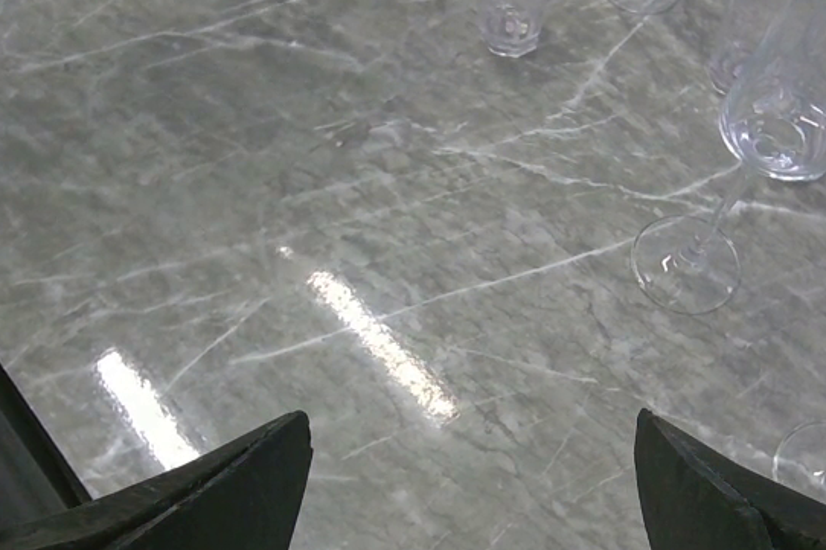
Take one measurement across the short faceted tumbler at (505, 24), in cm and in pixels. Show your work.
Physical size: about 5.0 cm
Endpoints: (479, 24), (541, 24)
Size in pixels = 541 - 479 = 62 px
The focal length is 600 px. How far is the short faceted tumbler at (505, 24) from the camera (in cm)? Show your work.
Depth = focal length * physical size / size in pixels = 600 * 5.0 / 62 = 48.4 cm
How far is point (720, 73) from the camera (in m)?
0.46
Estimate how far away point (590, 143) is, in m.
0.43
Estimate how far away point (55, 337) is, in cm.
36.8
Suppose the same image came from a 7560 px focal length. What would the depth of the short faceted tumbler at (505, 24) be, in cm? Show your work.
Depth = focal length * physical size / size in pixels = 7560 * 5.0 / 62 = 609.7 cm
